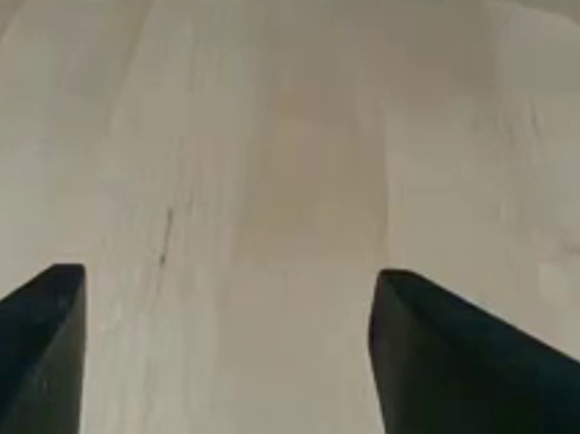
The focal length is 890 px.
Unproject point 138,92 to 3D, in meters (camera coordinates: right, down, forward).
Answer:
(-0.053, -0.043, 0.303)

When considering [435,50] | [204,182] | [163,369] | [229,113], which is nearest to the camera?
[163,369]

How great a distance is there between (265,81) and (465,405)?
0.25 meters

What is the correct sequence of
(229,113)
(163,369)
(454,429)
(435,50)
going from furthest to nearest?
(435,50), (229,113), (163,369), (454,429)

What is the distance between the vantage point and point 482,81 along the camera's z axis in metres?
0.36

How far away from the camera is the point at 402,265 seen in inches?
10.81

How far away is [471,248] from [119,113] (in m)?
0.12

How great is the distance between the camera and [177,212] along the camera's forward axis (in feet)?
0.87

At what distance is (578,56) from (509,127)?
78 millimetres

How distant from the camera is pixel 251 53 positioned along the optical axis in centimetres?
33.8

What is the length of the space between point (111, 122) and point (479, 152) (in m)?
0.13

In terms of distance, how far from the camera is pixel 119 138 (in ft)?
0.93

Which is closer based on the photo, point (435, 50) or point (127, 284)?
point (127, 284)

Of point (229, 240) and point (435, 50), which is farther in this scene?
point (435, 50)

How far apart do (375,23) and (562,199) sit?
4.35 inches

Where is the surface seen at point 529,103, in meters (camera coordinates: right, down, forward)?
(0.091, -0.045, 0.361)

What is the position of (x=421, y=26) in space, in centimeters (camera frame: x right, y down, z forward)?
(5.4, -8.2, 38.6)

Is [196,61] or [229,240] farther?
[196,61]

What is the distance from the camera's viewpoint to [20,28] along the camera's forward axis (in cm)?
31.3

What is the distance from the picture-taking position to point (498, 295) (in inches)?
10.90

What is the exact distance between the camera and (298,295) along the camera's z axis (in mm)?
254

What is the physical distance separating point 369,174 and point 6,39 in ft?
0.45

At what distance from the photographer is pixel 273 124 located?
12.18 inches
